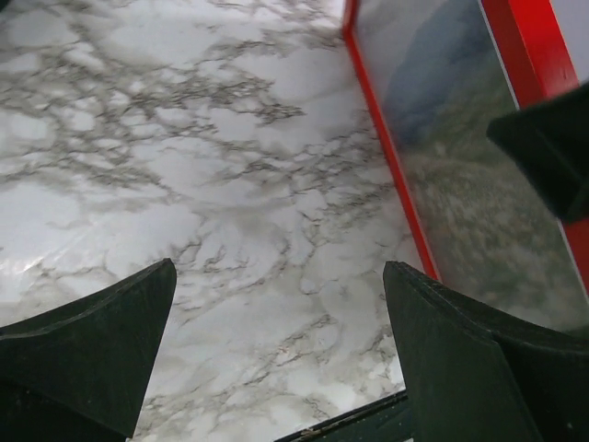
Tell me which of the spot at pixel (276, 80) and the spot at pixel (212, 261) sits nearer to the lens.
the spot at pixel (212, 261)
What's the camera depth reading for the spot at pixel (64, 311)?
around 9.3 cm
the camera and the spot at pixel (298, 27) more than 100 cm apart?
no
Distance from the spot at pixel (395, 166) to the spot at pixel (212, 261)?
around 28.1 cm
Hey, which is nearer the camera, the spot at pixel (369, 44) or the spot at pixel (0, 320)?
the spot at pixel (0, 320)
